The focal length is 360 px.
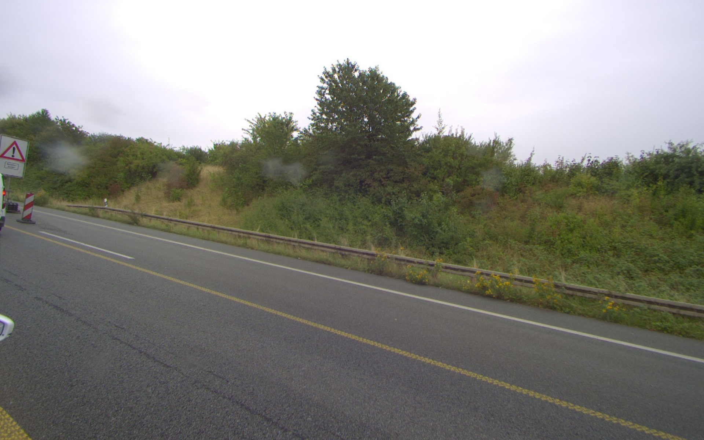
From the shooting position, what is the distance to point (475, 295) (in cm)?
1101

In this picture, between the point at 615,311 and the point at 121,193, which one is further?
the point at 121,193

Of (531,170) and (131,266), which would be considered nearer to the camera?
(131,266)

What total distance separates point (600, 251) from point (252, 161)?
74.6ft

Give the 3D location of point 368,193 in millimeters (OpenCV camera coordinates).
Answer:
(899, -2069, 21469)

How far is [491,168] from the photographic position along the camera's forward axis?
20065 mm

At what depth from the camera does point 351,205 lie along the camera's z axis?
21275 mm

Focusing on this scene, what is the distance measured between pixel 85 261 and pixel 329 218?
1182 cm

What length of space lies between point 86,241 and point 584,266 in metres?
17.6

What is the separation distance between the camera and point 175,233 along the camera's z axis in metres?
19.6

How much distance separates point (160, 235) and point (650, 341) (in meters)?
18.3

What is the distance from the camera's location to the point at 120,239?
1329cm

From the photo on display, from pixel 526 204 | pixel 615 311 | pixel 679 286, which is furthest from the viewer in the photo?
pixel 526 204

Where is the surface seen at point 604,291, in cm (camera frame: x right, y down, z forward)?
(705, 167, 1016)

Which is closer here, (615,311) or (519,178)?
(615,311)

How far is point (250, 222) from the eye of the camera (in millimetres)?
19447

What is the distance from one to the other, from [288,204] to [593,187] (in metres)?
16.7

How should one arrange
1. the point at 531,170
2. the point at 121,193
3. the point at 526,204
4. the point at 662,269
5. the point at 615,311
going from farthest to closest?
the point at 121,193 → the point at 531,170 → the point at 526,204 → the point at 662,269 → the point at 615,311

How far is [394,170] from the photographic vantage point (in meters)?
21.0

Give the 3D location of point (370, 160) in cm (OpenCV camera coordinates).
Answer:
(105, -406, 2204)

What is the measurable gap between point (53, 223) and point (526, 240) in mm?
21303

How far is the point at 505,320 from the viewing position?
309 inches

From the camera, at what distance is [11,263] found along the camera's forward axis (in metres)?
6.91
